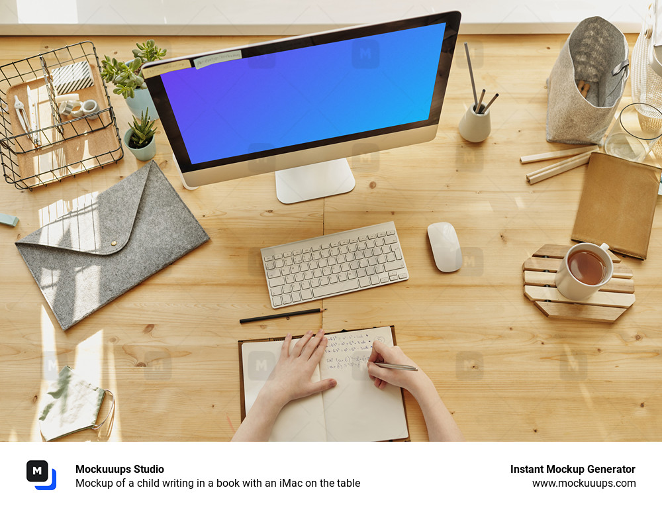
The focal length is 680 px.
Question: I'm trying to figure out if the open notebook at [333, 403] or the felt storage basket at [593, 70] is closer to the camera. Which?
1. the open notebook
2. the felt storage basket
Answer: 1

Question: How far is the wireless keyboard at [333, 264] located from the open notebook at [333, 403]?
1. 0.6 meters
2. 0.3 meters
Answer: 2

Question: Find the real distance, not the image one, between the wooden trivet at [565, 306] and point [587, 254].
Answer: 0.1 meters.

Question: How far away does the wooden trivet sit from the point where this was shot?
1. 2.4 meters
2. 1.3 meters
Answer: 2

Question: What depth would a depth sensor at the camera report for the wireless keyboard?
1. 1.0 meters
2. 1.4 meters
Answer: 2

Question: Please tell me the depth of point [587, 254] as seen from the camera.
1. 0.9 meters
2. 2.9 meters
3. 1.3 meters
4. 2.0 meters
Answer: 3

